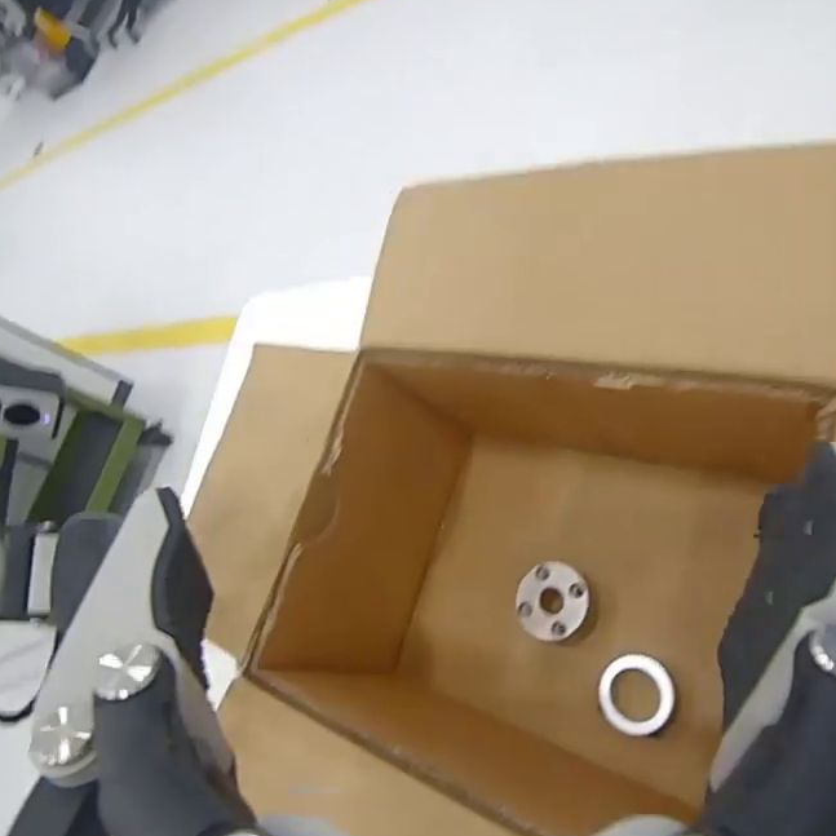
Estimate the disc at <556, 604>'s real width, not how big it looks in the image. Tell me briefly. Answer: Around 0.056 meters across.
